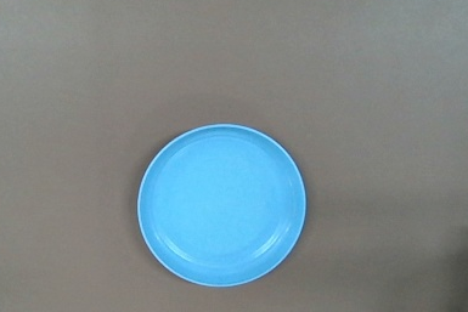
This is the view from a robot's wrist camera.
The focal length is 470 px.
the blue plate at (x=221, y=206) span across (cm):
20.1
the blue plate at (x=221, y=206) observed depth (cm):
57.8
